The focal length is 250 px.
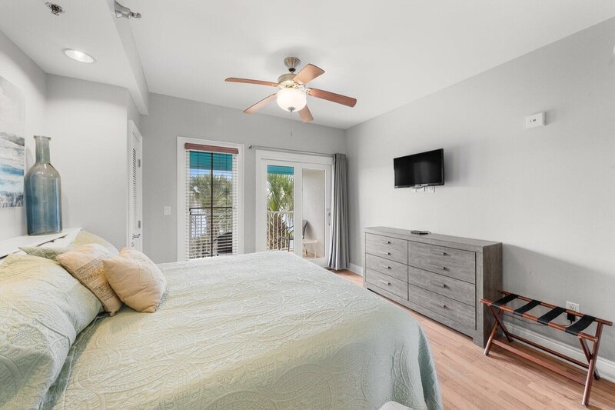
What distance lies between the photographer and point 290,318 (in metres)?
1.23

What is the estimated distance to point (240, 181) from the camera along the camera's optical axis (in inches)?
145

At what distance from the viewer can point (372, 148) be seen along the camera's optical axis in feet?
13.3

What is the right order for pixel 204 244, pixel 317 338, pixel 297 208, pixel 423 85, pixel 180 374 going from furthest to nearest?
pixel 297 208, pixel 204 244, pixel 423 85, pixel 317 338, pixel 180 374

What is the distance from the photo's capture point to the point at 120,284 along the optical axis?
1.25 m

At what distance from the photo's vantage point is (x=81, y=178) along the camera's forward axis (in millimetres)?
2166

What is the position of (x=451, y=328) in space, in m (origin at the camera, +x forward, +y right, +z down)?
(2.54, 1.47, 1.26)

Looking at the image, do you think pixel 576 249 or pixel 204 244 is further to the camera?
pixel 204 244

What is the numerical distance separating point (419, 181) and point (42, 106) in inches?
148

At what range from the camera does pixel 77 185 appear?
7.07 feet

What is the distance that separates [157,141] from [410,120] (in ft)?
11.0

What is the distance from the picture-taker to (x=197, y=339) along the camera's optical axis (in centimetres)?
104

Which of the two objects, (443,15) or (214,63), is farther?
(214,63)

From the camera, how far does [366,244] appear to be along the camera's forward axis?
139 inches

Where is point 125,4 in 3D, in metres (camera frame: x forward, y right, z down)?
(1.69, -1.23, -1.36)

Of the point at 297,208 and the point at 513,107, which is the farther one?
the point at 297,208

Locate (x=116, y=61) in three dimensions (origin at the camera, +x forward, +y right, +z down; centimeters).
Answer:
(190, -146, -110)

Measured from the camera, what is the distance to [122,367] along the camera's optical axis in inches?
34.3

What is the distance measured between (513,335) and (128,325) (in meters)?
3.07

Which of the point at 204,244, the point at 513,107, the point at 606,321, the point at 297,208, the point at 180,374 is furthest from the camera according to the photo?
the point at 297,208

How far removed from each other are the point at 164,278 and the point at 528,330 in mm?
3130

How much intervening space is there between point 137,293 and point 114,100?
193cm

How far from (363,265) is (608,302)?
2.32 m
